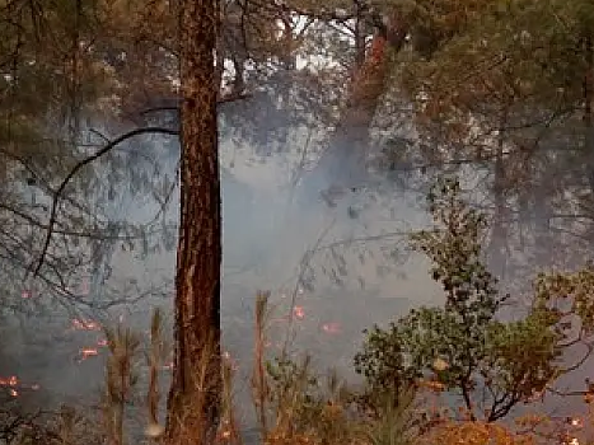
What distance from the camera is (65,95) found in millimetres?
12717

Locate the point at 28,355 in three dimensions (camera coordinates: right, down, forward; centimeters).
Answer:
(-344, 172, 1365)

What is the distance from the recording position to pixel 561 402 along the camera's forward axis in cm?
1339

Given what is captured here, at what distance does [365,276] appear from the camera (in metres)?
19.4

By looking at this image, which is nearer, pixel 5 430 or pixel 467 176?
pixel 5 430

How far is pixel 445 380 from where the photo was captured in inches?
333

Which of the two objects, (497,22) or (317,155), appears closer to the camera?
(497,22)

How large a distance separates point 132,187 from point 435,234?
479 inches

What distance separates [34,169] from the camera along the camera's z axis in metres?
12.2

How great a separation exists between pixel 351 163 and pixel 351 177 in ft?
0.87

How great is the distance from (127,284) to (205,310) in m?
10.6

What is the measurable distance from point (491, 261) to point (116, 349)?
13461mm

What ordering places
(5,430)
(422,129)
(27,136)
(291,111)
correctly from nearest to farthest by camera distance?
(5,430), (27,136), (422,129), (291,111)

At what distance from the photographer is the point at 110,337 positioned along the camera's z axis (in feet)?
12.1

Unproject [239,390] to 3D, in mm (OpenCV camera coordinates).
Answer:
(-725, 2186, 13390)

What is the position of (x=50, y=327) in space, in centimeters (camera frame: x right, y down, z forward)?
(-354, 152, 1525)

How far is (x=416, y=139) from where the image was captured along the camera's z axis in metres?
17.5

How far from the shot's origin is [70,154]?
12255 mm

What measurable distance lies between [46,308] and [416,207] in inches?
281

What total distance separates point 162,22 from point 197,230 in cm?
1025

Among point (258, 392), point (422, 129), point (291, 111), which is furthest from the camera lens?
point (291, 111)

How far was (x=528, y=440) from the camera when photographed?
5838 mm

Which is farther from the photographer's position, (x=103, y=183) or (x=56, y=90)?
(x=103, y=183)
